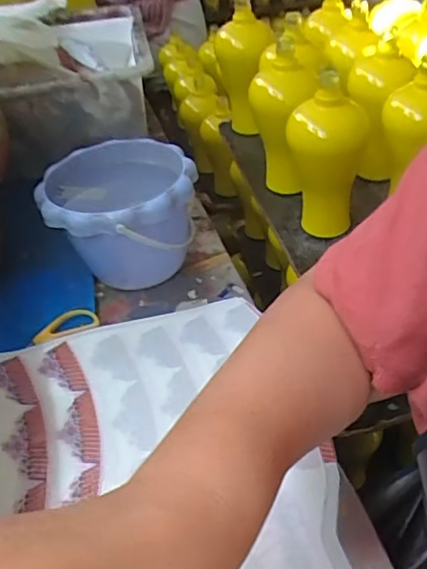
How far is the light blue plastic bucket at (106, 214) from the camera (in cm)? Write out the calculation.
Opposite edges: (33, 198), (194, 198)
True size ~ 17.3 cm
Size in pixels = 194 - 33 = 161 px
Focal length ~ 560 px
Distance = focal length * true size / size in pixels = 560 * 17.3 / 161 = 60.2 cm
